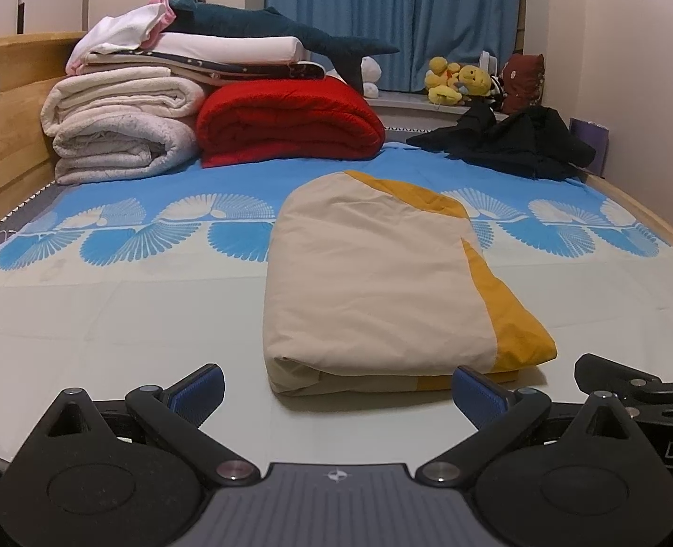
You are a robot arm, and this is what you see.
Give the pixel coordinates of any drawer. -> I can't find the drawer in this picture.
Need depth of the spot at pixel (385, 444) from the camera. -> I'd estimate 28.7 cm.
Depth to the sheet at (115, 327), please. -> 40.5 cm or so.
